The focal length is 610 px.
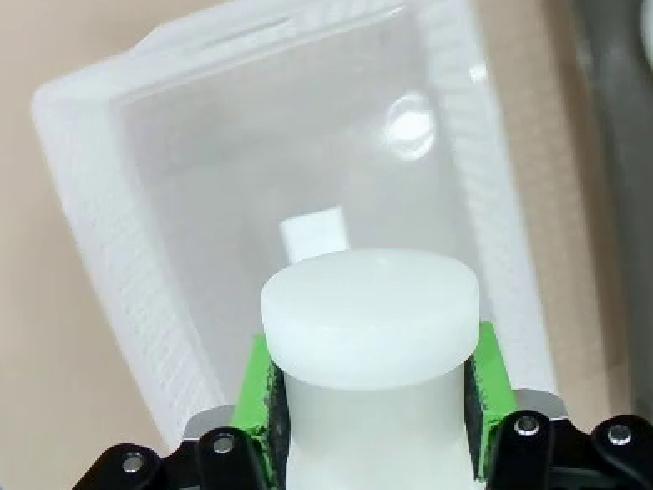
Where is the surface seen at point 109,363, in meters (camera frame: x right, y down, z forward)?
(-0.143, 0.079, 0.378)

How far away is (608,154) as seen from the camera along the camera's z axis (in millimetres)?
345

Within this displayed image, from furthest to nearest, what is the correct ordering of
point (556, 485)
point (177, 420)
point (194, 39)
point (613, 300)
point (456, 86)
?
point (613, 300) → point (177, 420) → point (456, 86) → point (194, 39) → point (556, 485)

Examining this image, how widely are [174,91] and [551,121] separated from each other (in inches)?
8.85

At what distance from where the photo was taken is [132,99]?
32.6cm

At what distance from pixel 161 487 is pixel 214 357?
272 millimetres

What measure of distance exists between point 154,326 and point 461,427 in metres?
0.238

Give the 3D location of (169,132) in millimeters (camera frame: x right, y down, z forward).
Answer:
(-91, -64, 338)

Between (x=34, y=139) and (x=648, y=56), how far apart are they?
386mm

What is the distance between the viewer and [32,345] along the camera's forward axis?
0.373 m

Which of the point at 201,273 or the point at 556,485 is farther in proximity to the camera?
the point at 201,273

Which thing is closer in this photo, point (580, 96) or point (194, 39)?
point (194, 39)

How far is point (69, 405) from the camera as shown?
15.16 inches

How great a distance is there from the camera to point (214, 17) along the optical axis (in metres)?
0.254

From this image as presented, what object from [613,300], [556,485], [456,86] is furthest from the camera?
[613,300]

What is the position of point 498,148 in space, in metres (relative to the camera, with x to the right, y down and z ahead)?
(0.080, -0.045, 0.272)

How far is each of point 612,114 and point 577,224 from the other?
0.241 feet

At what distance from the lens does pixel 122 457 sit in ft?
0.354

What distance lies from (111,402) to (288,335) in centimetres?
30.8

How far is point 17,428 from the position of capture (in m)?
0.390

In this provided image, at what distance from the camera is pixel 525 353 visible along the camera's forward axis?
0.320m

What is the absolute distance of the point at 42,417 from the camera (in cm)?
38.7

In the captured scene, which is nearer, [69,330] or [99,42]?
[99,42]
